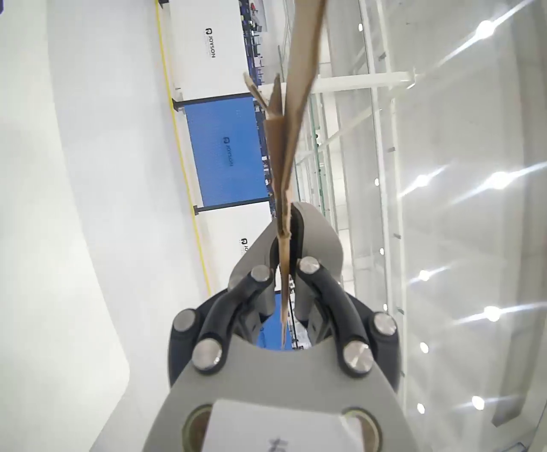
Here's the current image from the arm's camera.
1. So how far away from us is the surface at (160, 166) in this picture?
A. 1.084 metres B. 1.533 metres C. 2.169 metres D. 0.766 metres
C
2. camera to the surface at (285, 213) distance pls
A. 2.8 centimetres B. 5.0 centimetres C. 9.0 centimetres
C
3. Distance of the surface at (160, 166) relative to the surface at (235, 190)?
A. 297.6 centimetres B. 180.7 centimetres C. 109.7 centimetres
C
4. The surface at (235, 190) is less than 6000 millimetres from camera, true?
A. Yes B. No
A
